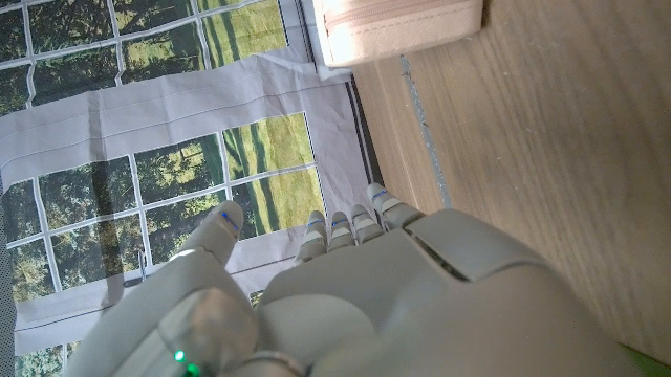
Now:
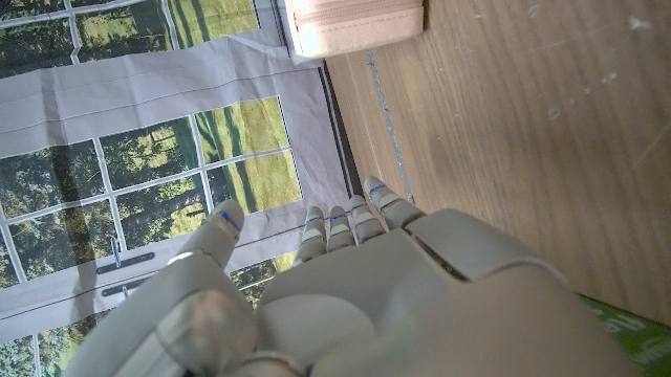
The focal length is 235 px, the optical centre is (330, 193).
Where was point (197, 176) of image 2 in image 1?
[222, 192]
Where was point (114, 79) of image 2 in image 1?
[151, 98]
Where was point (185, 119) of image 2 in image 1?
[212, 136]
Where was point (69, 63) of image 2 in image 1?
[113, 85]
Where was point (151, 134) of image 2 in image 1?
[181, 150]
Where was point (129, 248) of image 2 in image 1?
[154, 263]
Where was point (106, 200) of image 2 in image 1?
[136, 214]
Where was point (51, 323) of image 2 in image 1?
[80, 334]
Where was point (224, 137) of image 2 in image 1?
[250, 153]
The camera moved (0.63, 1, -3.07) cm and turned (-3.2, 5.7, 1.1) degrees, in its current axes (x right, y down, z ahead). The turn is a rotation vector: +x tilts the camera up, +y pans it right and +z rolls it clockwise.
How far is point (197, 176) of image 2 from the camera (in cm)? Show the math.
In image 1: (222, 192)
Lens distortion: small
With the camera's turn undone = (222, 192) rotated by (3.2, -5.7, -1.1) degrees = (192, 181)
Parallax in x = 192 − 197 = -5 px, too small to triangulate
Depth by eye ≈ 50.8 cm
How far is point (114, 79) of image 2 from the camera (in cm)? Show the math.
In image 1: (151, 98)
Lens distortion: small, but non-square pixels can throw off triangulation
Depth by eye ≈ 50.6 cm
